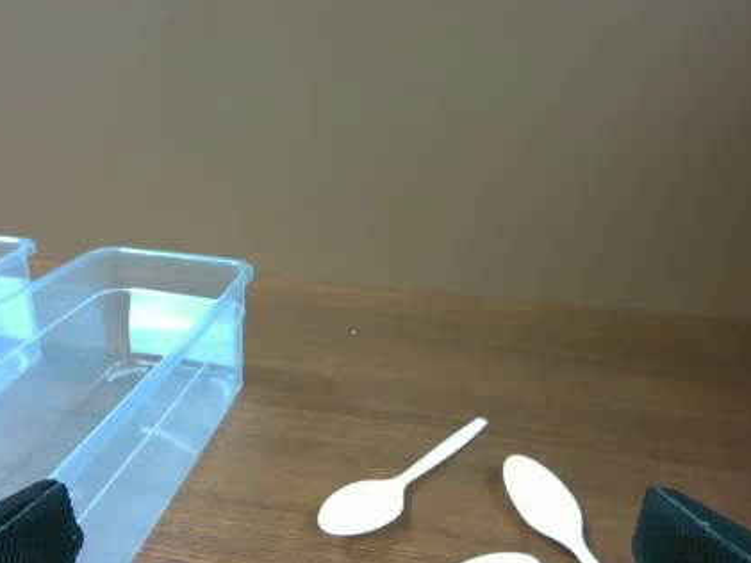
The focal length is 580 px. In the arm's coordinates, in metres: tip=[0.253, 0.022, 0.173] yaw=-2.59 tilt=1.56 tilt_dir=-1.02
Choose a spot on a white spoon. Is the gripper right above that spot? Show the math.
White spoon: at (363, 506)
Where the gripper would land: below the image
Error right in the image: about 0.013 m
Error up in the image: about 0.183 m
Image right, in the arm's axes = (cos(yaw), sin(yaw)) = (cos(-2.59), sin(-2.59)) = (-0.852, -0.524)
Image up, in the arm's axes = (-sin(yaw), cos(yaw)) = (0.524, -0.852)
Move = error right * image right + error up * image up = 0.013 * (-0.852, -0.524) + 0.183 * (0.524, -0.852) = (0.085, -0.163) m
New position = tip + move = (0.253, 0.022) + (0.085, -0.163) = (0.338, -0.141) m
Distance to move = sqrt(0.085^2 + (-0.163)^2) = 0.184 m
Lined up (within 0.02 m)? 0.184 >= 0.02, so no
